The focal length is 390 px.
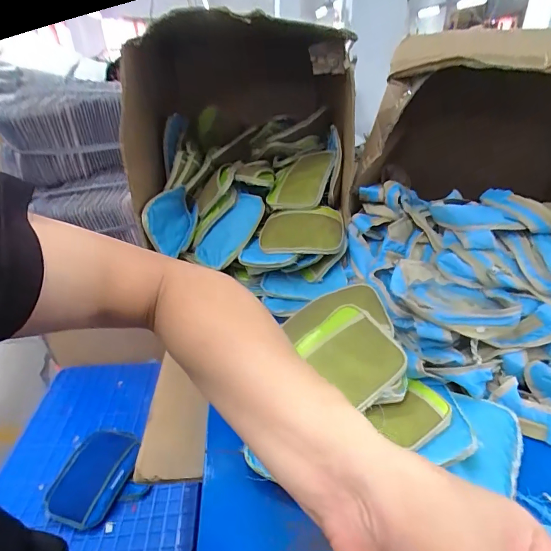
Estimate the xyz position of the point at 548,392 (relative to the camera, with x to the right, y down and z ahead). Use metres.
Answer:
(0.418, 0.179, 0.588)

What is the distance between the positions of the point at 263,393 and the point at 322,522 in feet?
0.25

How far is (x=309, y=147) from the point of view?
992mm

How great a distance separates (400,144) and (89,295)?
3.049 ft

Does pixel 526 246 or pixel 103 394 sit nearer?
pixel 526 246

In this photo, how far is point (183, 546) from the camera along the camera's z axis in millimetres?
738

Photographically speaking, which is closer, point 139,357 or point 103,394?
point 103,394

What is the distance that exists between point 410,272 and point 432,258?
9.8 cm

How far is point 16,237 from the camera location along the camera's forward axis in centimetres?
24.6

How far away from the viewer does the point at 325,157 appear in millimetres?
873

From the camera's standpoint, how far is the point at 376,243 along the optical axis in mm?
821

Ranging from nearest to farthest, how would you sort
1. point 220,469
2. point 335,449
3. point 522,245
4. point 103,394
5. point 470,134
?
point 335,449, point 220,469, point 522,245, point 470,134, point 103,394

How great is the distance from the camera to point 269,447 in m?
0.23

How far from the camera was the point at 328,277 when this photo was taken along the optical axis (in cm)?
84.1

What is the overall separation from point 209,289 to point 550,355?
647mm

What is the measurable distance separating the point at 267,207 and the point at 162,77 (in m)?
0.38

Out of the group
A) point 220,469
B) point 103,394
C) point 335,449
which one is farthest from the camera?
point 103,394

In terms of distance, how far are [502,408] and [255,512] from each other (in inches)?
14.59

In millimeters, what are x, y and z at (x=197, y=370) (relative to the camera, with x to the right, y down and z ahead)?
(-59, 72, 292)

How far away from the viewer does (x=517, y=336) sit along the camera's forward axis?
0.64 meters

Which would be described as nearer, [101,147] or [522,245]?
[522,245]

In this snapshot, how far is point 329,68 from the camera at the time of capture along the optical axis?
84.1 centimetres

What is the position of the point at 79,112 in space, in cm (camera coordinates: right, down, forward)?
(-59.4, -49.4, 117.1)
